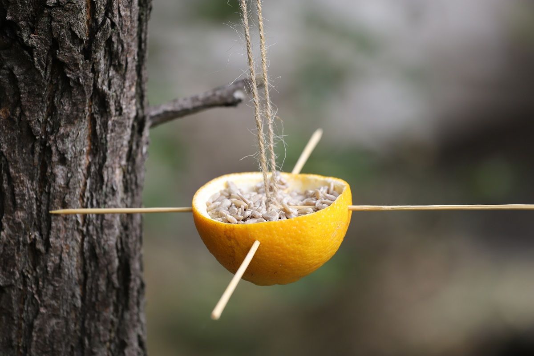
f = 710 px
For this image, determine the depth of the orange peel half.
33.5 cm.
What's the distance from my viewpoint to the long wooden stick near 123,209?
35.4 cm.
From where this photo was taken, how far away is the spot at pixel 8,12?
35.4 cm.
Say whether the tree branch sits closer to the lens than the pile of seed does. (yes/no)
No.
